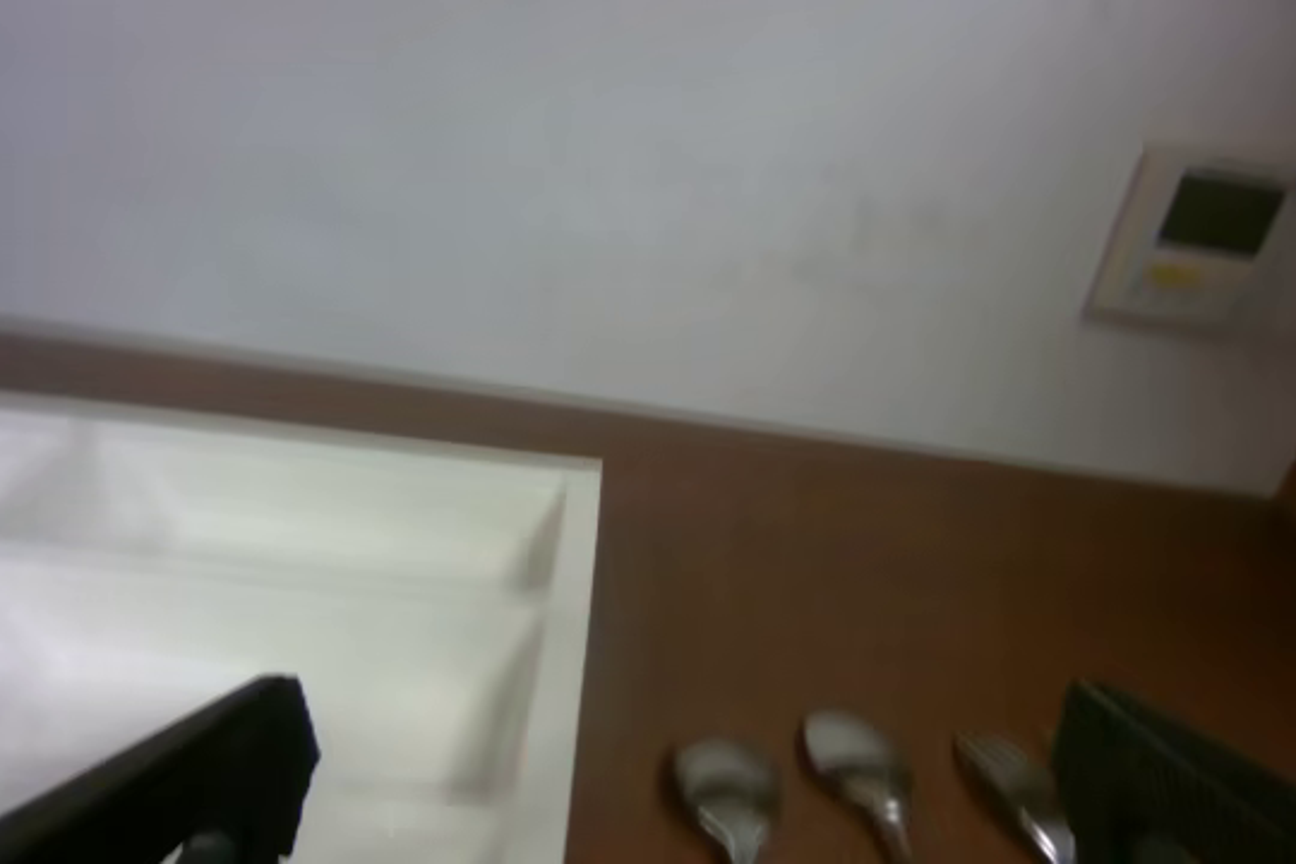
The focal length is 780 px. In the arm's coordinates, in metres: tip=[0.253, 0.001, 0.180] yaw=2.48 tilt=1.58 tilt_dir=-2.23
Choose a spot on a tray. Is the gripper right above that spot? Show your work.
Tray: at (274, 577)
Spot straight below the gripper: below the image
Error right in the image ≈ -0.149 m
Error up in the image ≈ 0.193 m
Image right, in the arm's axes = (cos(yaw), sin(yaw)) = (cos(2.48), sin(2.48)) = (-0.789, 0.614)
Image up, in the arm's axes = (-sin(yaw), cos(yaw)) = (-0.614, -0.789)
Move = error right × image right + error up × image up = -0.149 × (-0.789, 0.614) + 0.193 × (-0.614, -0.789) = (-0.001, -0.244) m
Target = tip + move = (0.253, 0.001) + (-0.001, -0.244) = (0.252, -0.243) m
Distance to move = √((-0.001)² + (-0.244)²) = 0.244 m
Lined up (within 0.02 m)? 0.244 ≥ 0.02, so no
